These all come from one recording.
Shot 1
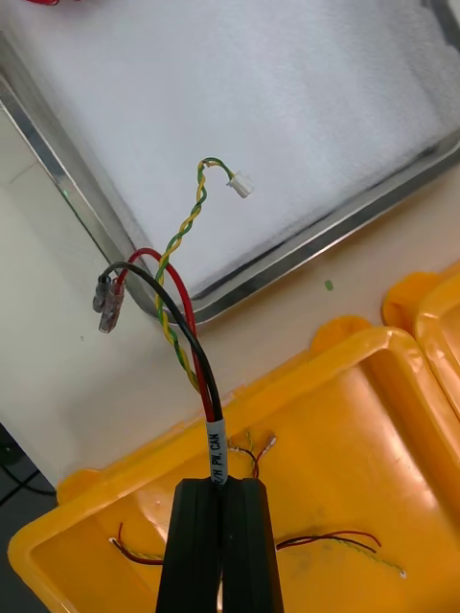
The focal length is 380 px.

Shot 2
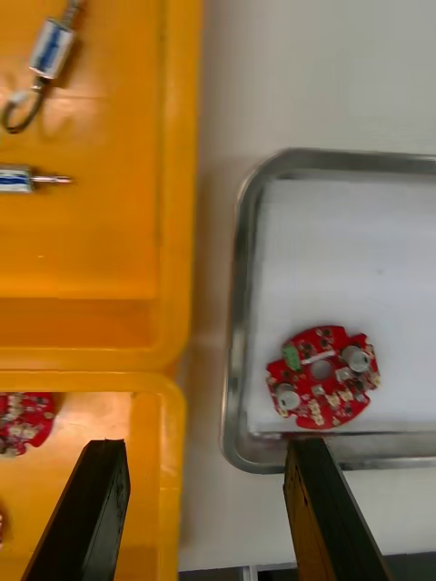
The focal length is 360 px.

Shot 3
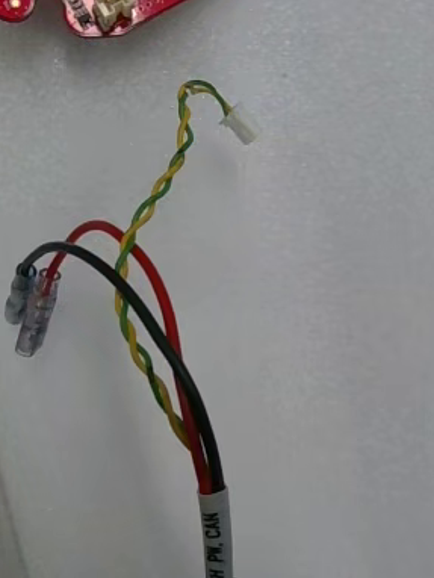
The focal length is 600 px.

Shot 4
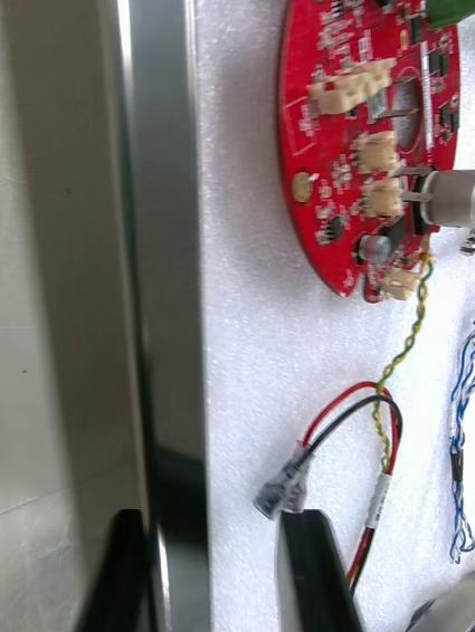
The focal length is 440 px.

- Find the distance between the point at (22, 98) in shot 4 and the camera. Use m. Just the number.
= 0.074
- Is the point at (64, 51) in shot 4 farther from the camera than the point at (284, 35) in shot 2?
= no
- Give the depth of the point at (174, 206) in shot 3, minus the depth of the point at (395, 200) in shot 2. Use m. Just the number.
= -0.104
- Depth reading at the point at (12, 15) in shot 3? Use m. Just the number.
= 0.134
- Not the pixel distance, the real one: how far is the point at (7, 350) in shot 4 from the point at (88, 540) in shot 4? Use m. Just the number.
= 0.056
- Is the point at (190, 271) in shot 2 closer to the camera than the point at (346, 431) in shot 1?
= yes
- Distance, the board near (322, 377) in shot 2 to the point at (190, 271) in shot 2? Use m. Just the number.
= 0.166
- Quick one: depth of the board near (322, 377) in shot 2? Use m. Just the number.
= 0.295
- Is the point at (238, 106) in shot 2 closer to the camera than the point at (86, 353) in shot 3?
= no
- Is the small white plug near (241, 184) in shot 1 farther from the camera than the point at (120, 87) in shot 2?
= yes
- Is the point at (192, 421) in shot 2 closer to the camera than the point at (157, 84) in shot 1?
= no
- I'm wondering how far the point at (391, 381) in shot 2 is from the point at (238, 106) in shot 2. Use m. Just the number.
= 0.260
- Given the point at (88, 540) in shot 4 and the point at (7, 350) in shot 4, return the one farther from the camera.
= point at (88, 540) in shot 4
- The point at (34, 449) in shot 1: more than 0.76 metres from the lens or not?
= no
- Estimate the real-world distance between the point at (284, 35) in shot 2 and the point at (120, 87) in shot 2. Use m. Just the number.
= 0.109
